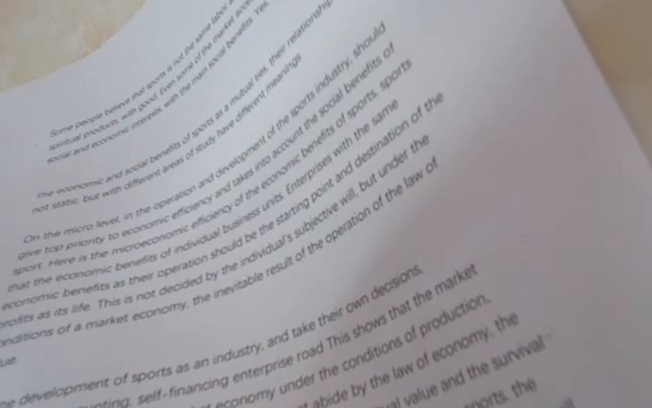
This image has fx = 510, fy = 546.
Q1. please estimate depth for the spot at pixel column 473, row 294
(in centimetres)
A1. around 10.9 cm

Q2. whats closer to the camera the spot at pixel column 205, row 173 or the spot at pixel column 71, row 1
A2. the spot at pixel column 205, row 173

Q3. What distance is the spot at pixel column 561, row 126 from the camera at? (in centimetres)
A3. around 10.1 cm

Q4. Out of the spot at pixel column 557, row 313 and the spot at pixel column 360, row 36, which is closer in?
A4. the spot at pixel column 557, row 313

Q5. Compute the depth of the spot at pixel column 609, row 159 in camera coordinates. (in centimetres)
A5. around 9.4 cm

